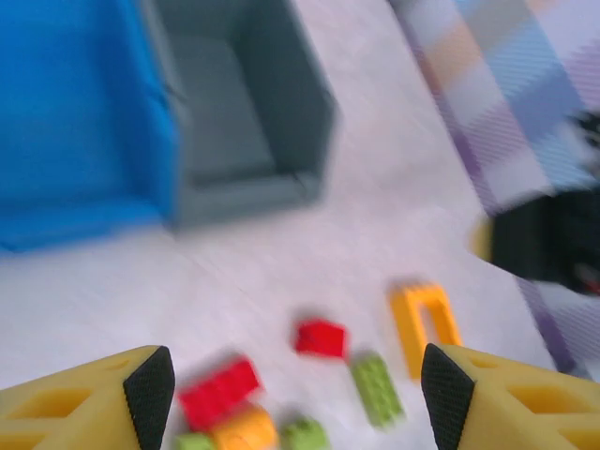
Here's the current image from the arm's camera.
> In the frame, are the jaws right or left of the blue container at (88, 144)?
right
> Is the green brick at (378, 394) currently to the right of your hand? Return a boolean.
true
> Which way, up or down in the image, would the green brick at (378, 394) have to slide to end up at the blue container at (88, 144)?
up
